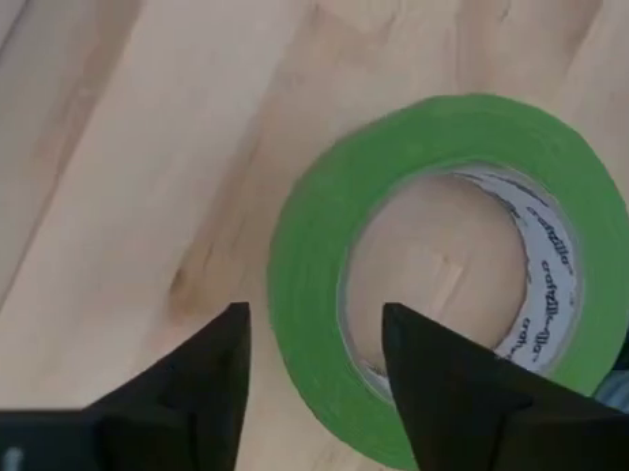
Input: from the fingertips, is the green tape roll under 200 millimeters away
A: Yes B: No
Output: A
